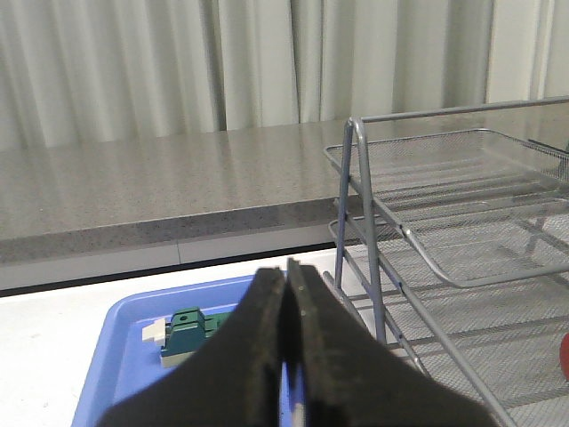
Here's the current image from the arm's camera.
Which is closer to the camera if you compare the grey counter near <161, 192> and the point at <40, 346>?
point at <40, 346>
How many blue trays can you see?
Just one.
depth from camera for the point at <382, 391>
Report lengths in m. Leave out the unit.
0.064
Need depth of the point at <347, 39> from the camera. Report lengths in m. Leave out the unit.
1.262
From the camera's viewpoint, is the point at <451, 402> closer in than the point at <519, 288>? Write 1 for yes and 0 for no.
1
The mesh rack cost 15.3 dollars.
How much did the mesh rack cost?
15.3 dollars.
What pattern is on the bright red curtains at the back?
The curtains at the back aren't bright red; they're plain and pale, close to white.
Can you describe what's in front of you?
I see a white surface holding a blue tray with dark green objects in it, next to a metal mesh rack on the right. Behind them is a greyish counter with pale curtains beyond it, and part of something red shows at the right edge. A dark, blurry shape, probably my gripper, pokes up from the bottom.
